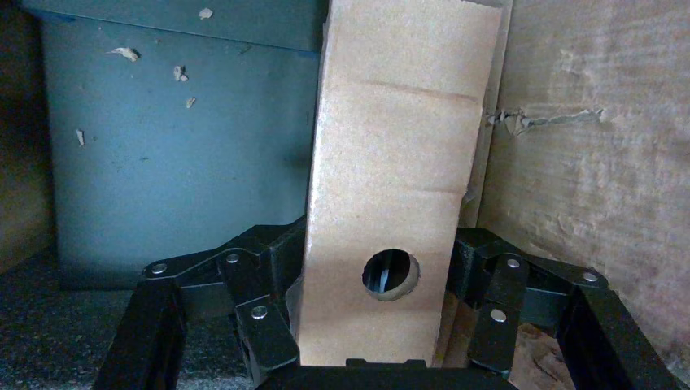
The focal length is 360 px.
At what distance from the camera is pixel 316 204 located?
119 millimetres

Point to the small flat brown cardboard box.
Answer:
(399, 187)
